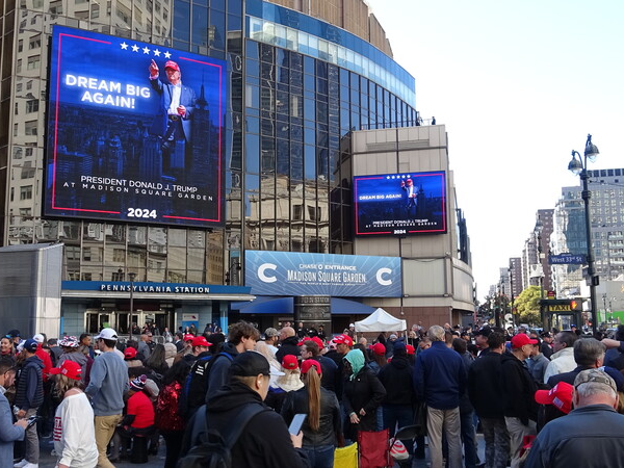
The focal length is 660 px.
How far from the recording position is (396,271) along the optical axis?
4756cm

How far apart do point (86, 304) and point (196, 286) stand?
6.09 meters

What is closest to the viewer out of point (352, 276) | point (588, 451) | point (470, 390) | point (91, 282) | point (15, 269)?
point (588, 451)

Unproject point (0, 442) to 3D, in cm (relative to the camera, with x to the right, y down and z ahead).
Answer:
(-318, 213, 665)

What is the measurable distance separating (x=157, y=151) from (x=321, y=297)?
1220cm

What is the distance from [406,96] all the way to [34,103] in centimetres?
3568

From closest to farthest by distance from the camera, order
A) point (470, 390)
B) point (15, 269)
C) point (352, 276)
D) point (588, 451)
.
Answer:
point (588, 451) < point (470, 390) < point (15, 269) < point (352, 276)

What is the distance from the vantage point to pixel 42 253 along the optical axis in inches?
916

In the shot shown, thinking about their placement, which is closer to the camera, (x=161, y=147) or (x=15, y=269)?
(x=15, y=269)

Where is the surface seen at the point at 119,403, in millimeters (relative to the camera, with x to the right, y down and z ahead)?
(-2576, 2257, 8765)

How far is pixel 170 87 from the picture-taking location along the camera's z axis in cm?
3762

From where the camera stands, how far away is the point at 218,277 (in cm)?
4146

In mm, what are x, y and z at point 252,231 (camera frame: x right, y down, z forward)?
(-3999, -175, 44158)

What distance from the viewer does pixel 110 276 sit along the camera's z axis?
36432 millimetres

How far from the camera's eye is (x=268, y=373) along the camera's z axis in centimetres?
402

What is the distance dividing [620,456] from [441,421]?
6.46 metres

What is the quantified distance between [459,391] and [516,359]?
4.57ft

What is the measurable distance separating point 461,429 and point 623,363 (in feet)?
9.14

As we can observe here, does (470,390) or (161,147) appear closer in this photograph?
(470,390)

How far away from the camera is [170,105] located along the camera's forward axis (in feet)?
123

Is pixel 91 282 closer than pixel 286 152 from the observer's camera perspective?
Yes

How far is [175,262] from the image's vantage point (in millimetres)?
39085

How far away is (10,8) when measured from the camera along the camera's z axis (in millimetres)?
37104
